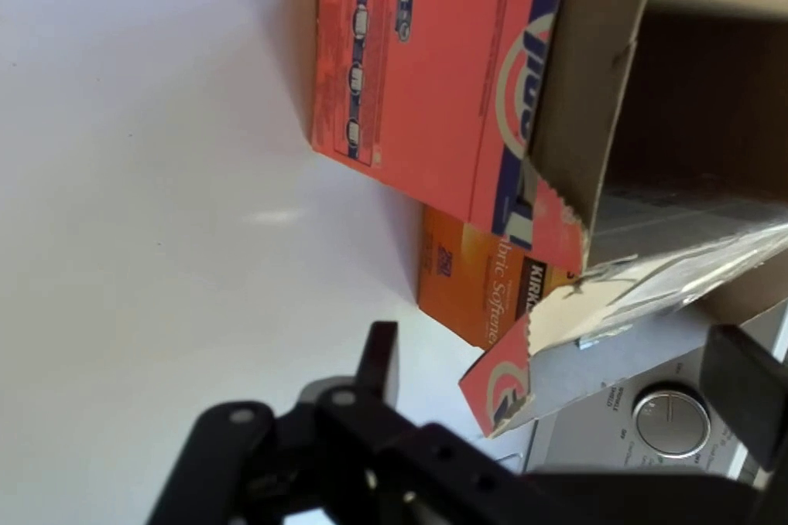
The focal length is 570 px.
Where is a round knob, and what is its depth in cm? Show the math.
Location: (672, 424)
Edges: (643, 391), (701, 449)
Apparent size = √((701 − 643)² + (449 − 391)²) = 82 px
True size ≈ 7.3 cm
Distance from the camera = focal length × true size ÷ apparent size = 570 × 7.3 ÷ 82 = 50.7 cm
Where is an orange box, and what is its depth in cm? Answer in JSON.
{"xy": [419, 117], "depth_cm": 26.3}
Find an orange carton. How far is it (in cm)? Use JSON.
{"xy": [460, 279], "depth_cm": 39.0}
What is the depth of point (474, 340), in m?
0.390
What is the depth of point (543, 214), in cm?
20.9
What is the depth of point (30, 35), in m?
0.251
